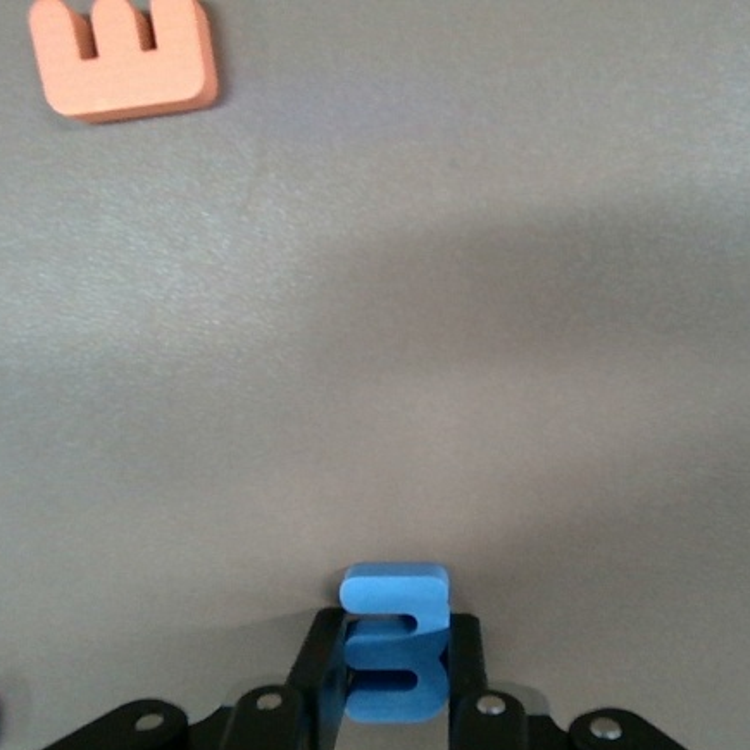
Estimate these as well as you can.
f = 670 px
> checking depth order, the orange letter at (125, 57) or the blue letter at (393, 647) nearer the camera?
The orange letter.
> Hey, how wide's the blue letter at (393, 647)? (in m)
0.023 m.
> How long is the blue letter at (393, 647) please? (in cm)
3.6 cm.
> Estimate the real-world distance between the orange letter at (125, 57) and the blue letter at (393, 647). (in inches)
5.1 in.
